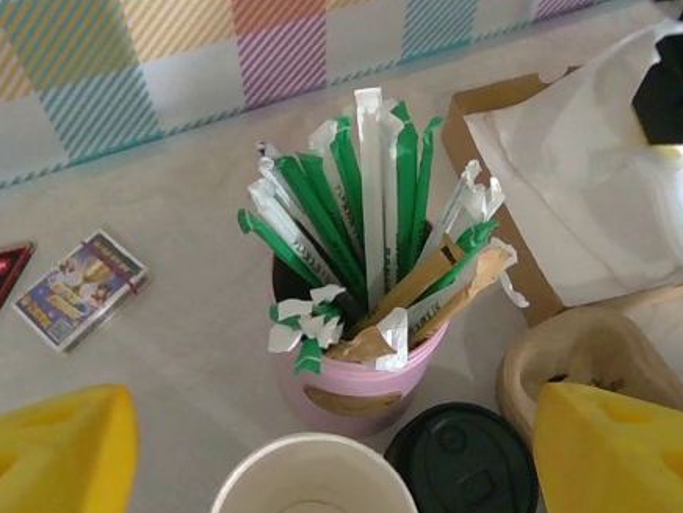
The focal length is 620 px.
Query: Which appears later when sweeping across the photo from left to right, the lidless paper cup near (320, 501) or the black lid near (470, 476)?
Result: the black lid
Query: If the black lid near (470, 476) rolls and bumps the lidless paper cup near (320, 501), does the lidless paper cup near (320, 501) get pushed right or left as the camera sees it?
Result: left
